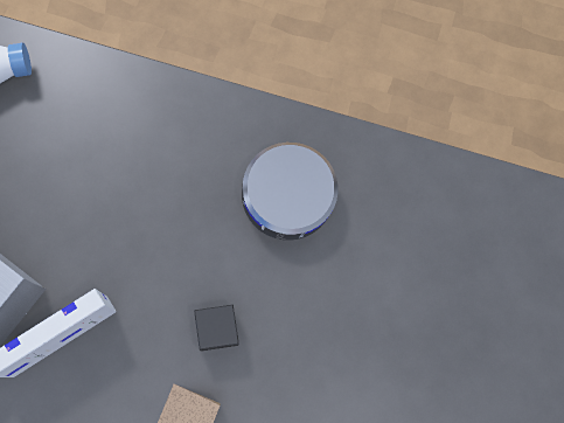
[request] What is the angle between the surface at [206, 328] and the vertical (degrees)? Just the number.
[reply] 90
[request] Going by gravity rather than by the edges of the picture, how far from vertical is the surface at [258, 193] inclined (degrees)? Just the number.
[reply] 90
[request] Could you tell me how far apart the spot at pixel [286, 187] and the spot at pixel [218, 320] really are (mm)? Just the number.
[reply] 131
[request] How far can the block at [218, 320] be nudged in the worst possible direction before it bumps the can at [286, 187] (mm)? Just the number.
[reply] 73
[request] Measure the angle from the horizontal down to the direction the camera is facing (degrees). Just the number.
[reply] 75
